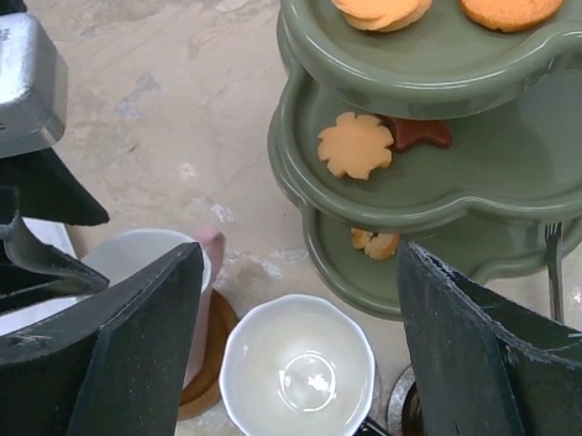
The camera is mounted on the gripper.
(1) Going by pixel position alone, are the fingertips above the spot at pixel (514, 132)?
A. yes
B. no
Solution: B.
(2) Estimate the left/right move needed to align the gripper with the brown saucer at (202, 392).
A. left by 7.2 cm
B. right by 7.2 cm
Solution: A.
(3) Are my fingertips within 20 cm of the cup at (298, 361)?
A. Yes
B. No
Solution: A.
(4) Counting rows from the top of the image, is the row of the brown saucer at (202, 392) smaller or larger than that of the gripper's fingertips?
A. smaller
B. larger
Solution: B.
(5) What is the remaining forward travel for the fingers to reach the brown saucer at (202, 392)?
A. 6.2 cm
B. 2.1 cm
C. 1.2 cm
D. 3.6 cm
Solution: D.
